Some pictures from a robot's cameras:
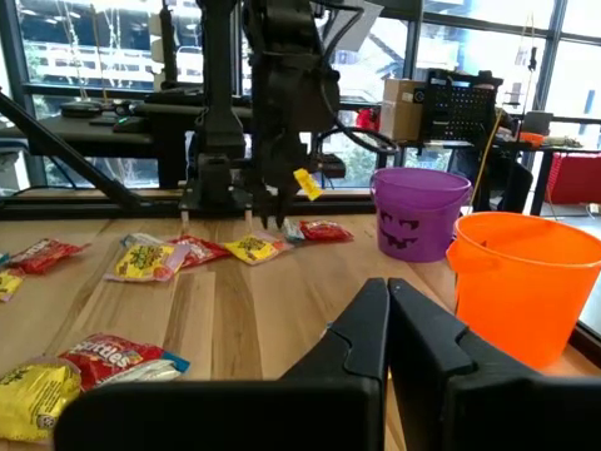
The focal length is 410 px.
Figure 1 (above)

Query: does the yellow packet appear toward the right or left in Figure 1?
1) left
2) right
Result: 1
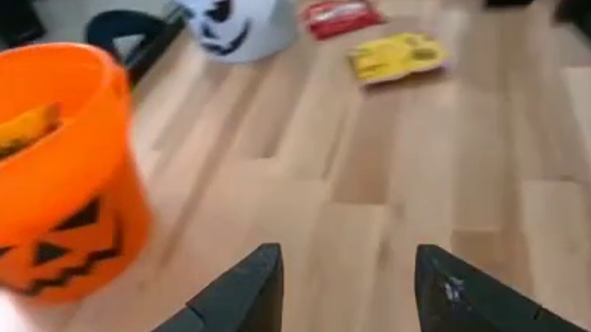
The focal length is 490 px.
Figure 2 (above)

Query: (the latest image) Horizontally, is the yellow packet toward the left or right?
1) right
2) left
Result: 1
